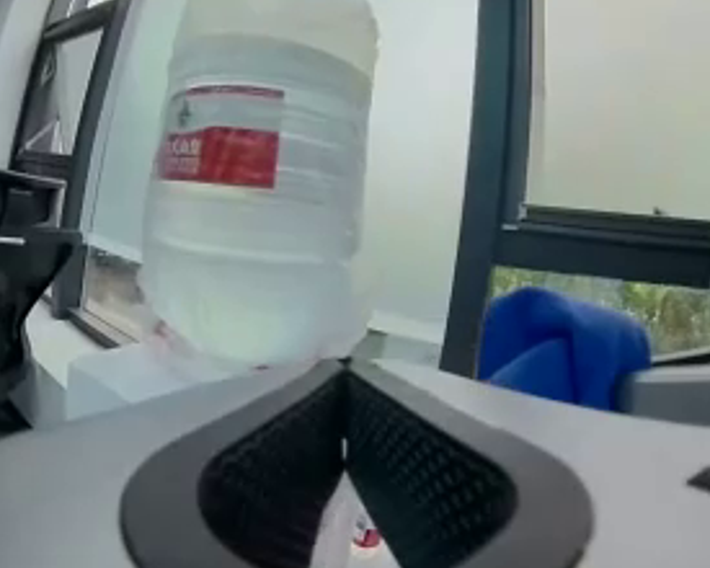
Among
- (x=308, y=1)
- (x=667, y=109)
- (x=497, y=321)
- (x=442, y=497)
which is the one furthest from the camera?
(x=667, y=109)

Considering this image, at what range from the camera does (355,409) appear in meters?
0.110

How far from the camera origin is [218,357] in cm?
41.8

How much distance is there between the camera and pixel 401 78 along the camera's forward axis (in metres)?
0.941

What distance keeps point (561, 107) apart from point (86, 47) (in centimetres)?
234.4

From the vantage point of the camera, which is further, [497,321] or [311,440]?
[497,321]

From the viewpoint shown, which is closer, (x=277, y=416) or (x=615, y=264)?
(x=277, y=416)

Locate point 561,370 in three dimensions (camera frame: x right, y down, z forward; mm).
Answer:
(93, 43, 173)

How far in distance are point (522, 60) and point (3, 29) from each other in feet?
9.325

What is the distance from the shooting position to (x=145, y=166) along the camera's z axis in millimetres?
1415

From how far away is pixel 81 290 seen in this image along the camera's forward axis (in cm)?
166.7

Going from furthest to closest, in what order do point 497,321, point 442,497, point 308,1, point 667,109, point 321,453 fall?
point 667,109 → point 308,1 → point 497,321 → point 321,453 → point 442,497

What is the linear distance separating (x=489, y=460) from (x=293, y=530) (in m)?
0.057

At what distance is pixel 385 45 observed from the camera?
0.946m

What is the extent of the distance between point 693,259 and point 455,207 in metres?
0.538

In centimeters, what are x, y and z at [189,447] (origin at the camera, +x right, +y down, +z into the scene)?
(-3.1, 3.3, 7.4)

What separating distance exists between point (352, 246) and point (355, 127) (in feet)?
0.434

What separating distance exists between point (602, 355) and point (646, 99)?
2.934ft

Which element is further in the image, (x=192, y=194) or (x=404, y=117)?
(x=404, y=117)

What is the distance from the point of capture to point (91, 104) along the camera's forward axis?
4.735ft

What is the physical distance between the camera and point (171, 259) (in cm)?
37.6

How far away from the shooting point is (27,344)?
43.35 inches

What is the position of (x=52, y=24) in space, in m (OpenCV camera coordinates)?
(-1.965, -1.521, 1.715)
